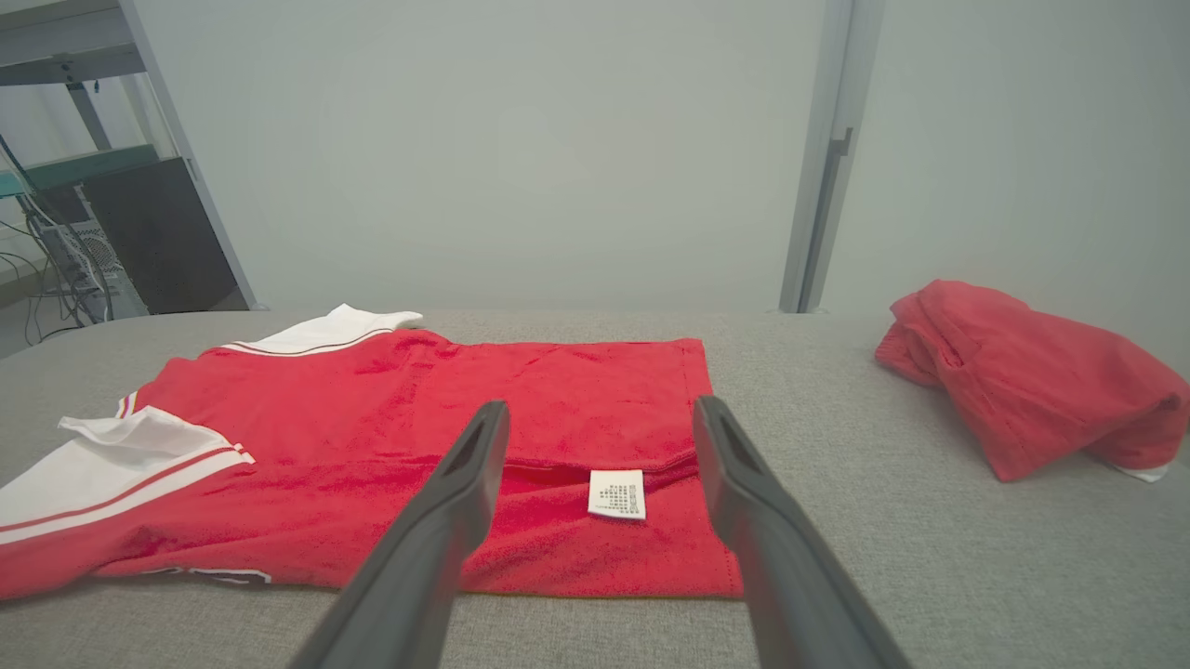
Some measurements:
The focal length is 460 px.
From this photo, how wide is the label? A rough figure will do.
Approximately 1 in.
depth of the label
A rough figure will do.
About 9 in.
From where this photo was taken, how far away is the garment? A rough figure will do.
Depth: 11 in.
